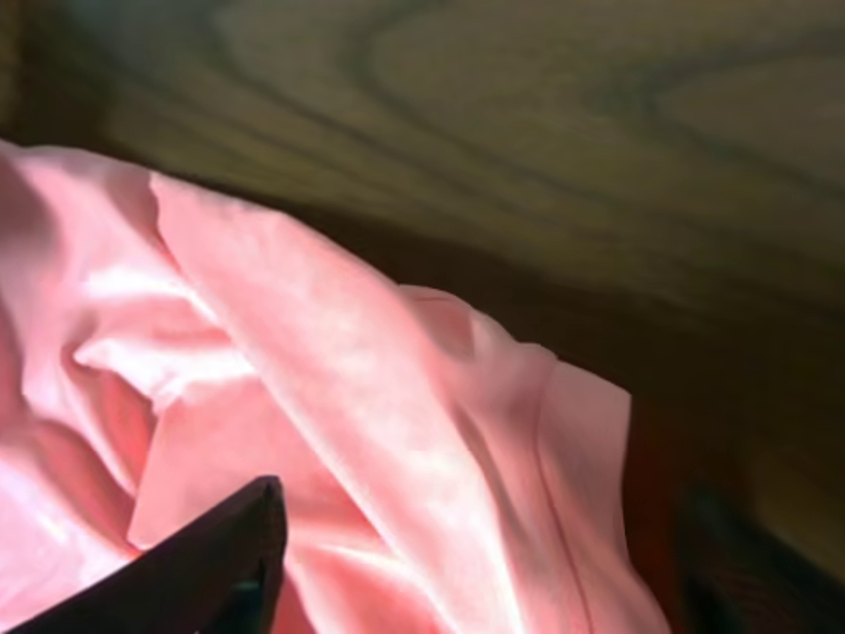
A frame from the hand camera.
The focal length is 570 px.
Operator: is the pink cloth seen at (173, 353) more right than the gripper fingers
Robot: No.
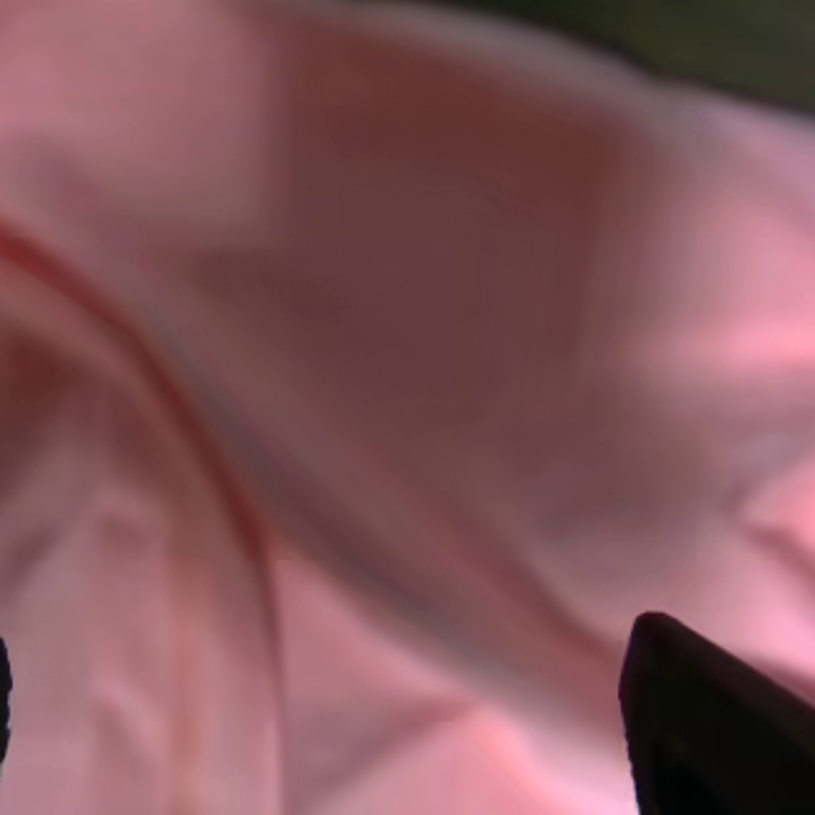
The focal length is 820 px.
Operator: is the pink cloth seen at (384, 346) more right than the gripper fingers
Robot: Yes.
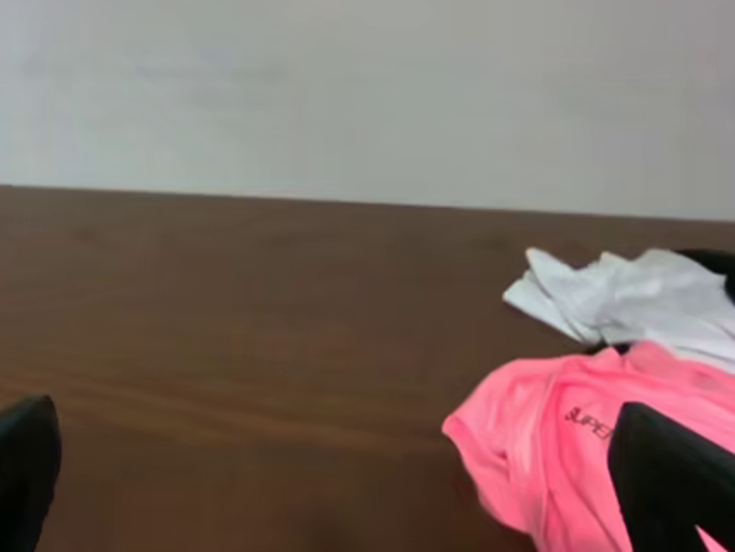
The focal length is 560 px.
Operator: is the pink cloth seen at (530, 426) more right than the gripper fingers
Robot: Yes.
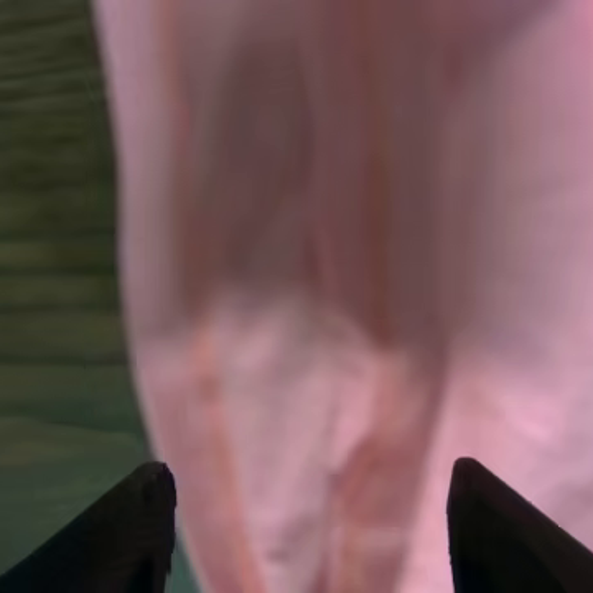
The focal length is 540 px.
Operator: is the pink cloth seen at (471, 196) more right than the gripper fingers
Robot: Yes.
